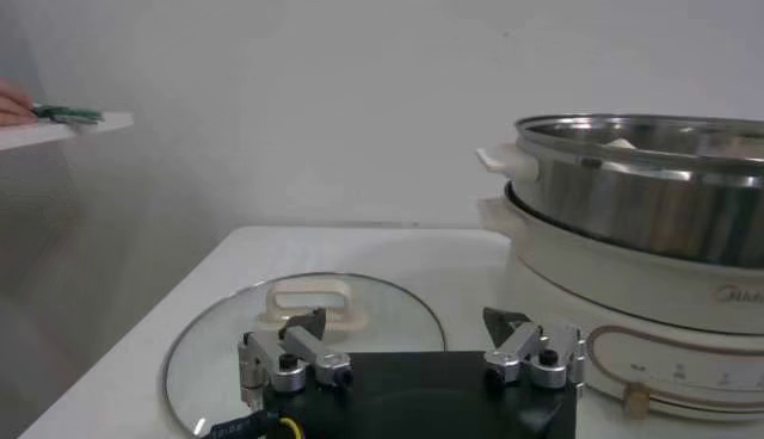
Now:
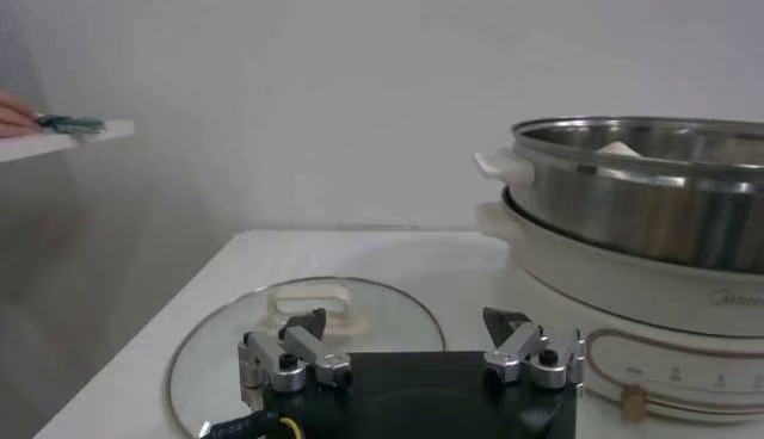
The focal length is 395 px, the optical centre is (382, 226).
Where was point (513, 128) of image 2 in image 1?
[517, 123]
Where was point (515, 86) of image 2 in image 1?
[517, 83]
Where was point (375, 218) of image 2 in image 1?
[375, 215]
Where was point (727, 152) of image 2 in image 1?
[731, 150]
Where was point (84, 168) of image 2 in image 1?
[81, 162]
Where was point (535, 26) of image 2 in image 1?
[538, 23]
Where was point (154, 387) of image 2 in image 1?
[150, 380]
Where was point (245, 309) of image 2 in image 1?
[243, 304]
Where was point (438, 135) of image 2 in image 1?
[439, 132]
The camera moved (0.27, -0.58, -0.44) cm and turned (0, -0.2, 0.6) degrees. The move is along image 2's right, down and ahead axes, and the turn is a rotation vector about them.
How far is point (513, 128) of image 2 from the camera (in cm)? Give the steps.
In image 1: (517, 123)
Lens distortion: small
With the camera's turn undone = (517, 123) rotated by (0, 0.2, -0.6) degrees = (517, 121)
Disparity in y = 121 - 128 = -7 px, too small to triangulate
Depth by eye ≈ 41.9 cm
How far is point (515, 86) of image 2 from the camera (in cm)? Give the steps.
In image 1: (517, 83)
Lens distortion: small
With the camera's turn undone = (517, 83) rotated by (0, 0.2, -0.6) degrees = (517, 81)
Disparity in y = 81 - 86 = -5 px, too small to triangulate
Depth by eye ≈ 64.1 cm
